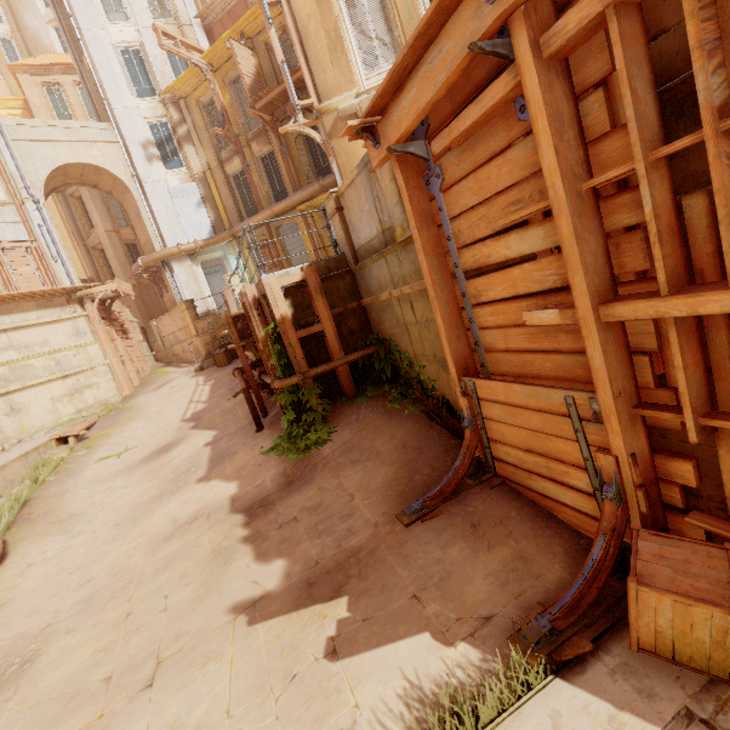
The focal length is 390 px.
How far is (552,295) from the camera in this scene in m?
3.55

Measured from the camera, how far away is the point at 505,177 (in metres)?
3.55

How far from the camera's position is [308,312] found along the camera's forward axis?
757cm

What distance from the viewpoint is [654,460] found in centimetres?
322

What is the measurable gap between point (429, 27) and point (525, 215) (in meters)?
1.66

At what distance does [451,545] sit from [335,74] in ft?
41.7

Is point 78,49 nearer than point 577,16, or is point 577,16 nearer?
point 577,16

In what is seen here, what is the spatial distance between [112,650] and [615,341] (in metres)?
5.98

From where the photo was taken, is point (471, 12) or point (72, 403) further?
point (72, 403)

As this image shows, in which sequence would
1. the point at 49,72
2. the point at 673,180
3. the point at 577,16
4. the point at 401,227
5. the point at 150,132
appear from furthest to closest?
1. the point at 49,72
2. the point at 150,132
3. the point at 401,227
4. the point at 673,180
5. the point at 577,16

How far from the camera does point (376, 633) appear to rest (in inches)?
136

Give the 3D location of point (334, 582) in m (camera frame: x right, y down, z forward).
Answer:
(-0.33, 2.33, 4.15)

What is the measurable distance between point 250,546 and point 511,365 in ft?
13.6

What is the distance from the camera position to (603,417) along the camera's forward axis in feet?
10.3

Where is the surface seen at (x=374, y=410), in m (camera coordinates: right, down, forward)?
(0.17, 0.83, 7.10)

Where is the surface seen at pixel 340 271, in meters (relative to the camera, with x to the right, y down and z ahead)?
(-0.50, -1.89, 7.80)

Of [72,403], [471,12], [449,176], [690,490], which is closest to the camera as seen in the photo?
[471,12]

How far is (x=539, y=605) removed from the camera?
333cm

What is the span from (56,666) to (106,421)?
11299 millimetres

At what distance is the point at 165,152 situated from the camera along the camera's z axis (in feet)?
71.5

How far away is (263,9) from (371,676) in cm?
1515

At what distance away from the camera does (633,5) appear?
2.28m

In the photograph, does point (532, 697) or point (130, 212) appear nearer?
point (532, 697)
